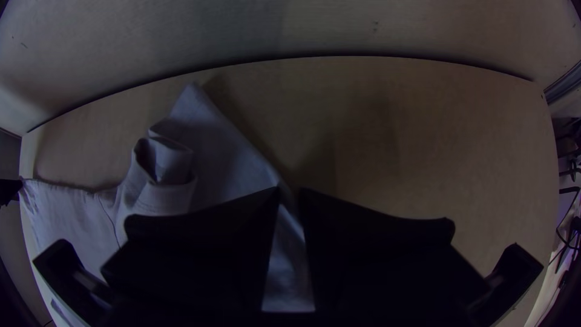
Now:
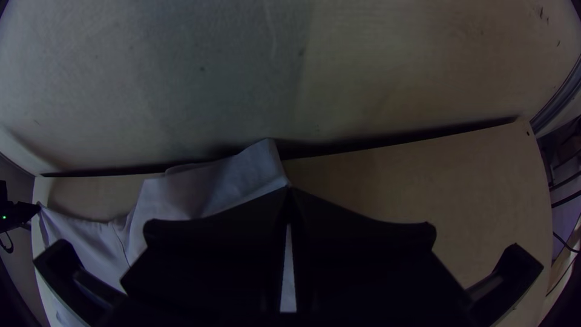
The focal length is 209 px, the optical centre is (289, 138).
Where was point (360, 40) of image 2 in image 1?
out of view
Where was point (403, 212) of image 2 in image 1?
[465, 123]
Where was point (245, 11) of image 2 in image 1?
out of view
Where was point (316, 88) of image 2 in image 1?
out of view
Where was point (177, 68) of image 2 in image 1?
out of view
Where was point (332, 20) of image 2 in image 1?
out of view
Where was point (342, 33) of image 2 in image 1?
out of view
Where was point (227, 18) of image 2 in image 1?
out of view
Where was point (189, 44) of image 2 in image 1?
out of view
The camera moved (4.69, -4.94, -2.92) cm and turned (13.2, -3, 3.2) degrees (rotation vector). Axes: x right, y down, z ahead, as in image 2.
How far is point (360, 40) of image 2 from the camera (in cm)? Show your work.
In image 1: out of view, so can't triangulate
Depth ≈ 8.9 cm
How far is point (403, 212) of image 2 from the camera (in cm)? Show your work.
In image 1: (465, 123)
Lens distortion: too large to triangulate
Depth ≈ 13.2 cm
